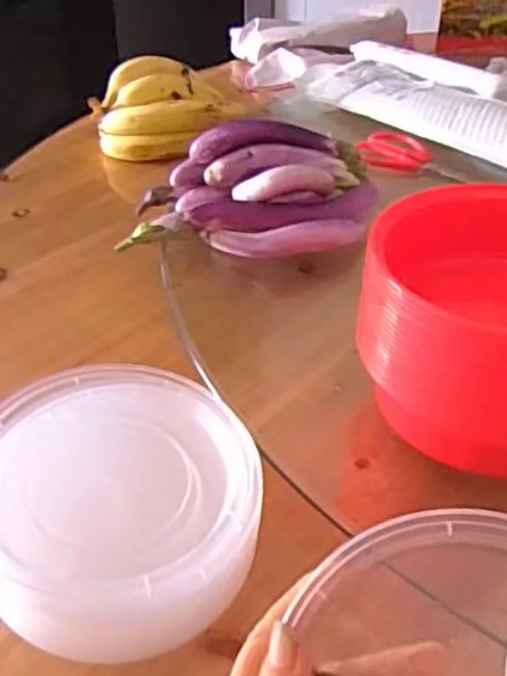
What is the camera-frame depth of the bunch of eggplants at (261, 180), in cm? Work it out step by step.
Opposite edges: (147, 192), (374, 206)
Actual size parallel to the image plane ≈ 22.4 cm
Apparent size = √((374 - 147)² + (206 - 192)²) = 227 px
Focal length ≈ 740 px
Depth = focal length · actual size / apparent size = 740 · 22.4 / 227 = 73.0 cm
